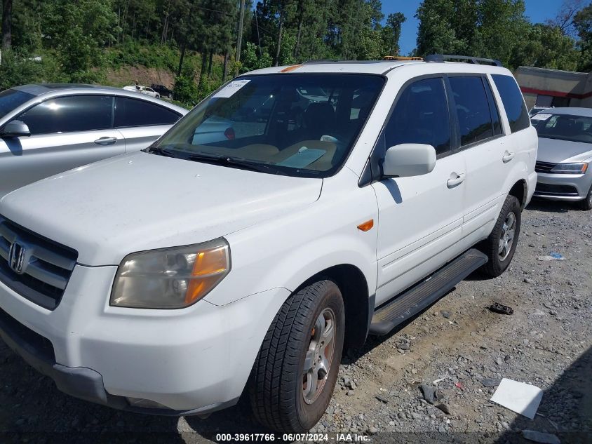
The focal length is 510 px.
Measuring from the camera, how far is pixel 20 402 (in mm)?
2905

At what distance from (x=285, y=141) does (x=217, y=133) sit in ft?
1.95

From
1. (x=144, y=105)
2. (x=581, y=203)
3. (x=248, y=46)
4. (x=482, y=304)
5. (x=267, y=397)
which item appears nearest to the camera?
(x=267, y=397)

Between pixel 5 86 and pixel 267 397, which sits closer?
pixel 267 397

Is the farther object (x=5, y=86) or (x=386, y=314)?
(x=5, y=86)

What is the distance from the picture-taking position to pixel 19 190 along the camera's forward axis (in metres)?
2.73

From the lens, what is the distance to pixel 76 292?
207cm

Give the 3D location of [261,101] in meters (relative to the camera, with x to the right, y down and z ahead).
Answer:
(-0.24, -0.84, 3.59)

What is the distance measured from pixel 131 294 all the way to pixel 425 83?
254 centimetres

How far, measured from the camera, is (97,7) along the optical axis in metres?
26.2

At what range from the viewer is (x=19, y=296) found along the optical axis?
2278mm

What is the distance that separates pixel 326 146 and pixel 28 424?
7.30 feet

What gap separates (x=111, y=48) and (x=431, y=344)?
248ft

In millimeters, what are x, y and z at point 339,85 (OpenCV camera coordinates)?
(287, -892, 3369)

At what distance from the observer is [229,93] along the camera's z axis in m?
3.79

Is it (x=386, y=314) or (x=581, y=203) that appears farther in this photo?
(x=581, y=203)

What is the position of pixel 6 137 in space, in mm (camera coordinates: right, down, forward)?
(-2825, -822, 5022)

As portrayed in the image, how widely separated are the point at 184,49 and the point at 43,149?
67674 mm

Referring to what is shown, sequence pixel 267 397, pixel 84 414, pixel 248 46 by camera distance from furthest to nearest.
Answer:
pixel 248 46 > pixel 84 414 > pixel 267 397

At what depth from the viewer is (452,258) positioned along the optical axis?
13.5 ft

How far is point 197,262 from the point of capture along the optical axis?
82.2 inches

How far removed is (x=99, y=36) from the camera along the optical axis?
27.6 meters

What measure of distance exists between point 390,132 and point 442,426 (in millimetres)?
1741
